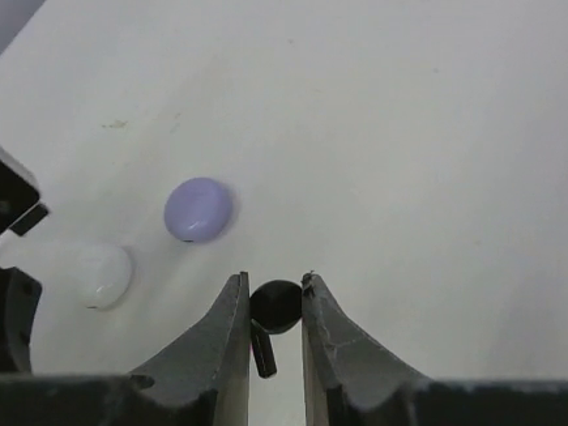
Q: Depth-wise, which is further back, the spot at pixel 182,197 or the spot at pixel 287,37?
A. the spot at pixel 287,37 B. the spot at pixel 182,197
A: A. the spot at pixel 287,37
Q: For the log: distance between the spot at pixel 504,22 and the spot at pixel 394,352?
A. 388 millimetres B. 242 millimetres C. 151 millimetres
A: B. 242 millimetres
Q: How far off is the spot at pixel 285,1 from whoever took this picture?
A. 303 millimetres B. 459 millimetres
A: B. 459 millimetres
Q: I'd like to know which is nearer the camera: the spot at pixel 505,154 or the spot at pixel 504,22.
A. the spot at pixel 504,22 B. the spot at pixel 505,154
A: B. the spot at pixel 505,154
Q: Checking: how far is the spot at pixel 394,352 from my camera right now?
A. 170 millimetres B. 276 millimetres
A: B. 276 millimetres
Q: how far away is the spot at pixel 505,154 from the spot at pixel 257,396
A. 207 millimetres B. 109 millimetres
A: A. 207 millimetres
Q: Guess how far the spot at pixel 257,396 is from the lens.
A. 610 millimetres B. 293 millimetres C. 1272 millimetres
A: B. 293 millimetres
